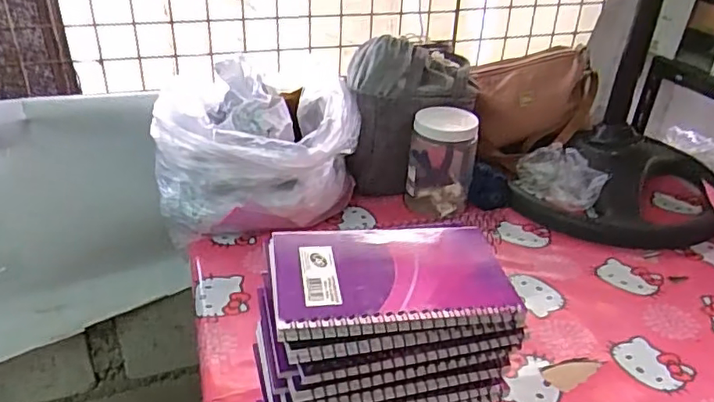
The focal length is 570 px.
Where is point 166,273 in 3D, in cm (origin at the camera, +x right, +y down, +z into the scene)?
(-34.1, 12.9, 101.8)

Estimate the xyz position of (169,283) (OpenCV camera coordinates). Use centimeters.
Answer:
(-33.9, 14.9, 102.7)

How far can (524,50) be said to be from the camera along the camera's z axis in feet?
3.68

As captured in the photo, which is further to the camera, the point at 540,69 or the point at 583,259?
the point at 540,69

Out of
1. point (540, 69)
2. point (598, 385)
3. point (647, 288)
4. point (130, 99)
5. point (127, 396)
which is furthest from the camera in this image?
point (127, 396)

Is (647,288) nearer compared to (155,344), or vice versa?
(647,288)

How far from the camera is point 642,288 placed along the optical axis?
30.59 inches

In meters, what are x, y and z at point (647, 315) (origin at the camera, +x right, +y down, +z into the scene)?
(0.370, 0.146, 0.728)

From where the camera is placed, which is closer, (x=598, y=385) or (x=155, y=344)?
(x=598, y=385)

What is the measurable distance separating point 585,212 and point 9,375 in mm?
1030

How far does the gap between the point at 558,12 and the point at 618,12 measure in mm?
107

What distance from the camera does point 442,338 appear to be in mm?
304

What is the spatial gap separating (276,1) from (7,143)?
47.0 centimetres

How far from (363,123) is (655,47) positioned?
630 millimetres

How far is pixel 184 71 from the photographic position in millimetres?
927

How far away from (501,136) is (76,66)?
0.72 meters

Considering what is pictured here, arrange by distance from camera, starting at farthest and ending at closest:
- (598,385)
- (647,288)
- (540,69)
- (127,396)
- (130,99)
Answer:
(127,396) → (540,69) → (130,99) → (647,288) → (598,385)

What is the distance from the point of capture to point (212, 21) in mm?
921

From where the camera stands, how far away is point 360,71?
0.89 metres

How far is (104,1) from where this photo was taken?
2.769 feet

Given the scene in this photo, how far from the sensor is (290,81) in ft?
3.14

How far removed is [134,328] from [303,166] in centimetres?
53.1

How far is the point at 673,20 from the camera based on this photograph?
42.12 inches
